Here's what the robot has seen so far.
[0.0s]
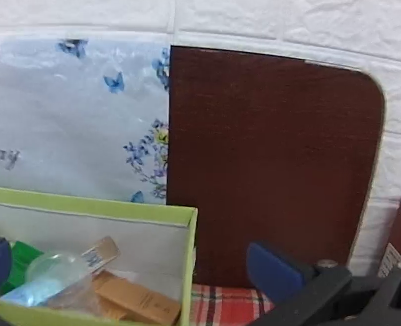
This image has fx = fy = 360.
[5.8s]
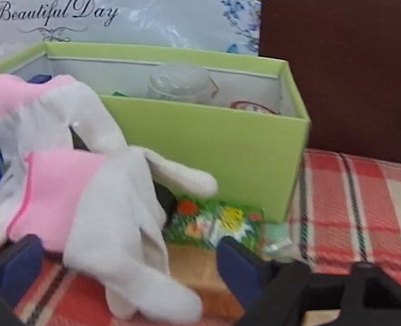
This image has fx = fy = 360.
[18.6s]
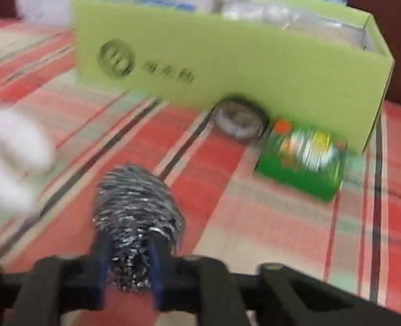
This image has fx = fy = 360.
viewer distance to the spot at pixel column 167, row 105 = 32.0cm.
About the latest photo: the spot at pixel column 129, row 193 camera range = 14.9cm.
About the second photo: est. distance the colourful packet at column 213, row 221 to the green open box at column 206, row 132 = 6.0cm.
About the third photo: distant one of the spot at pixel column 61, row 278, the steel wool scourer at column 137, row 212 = The steel wool scourer at column 137, row 212.
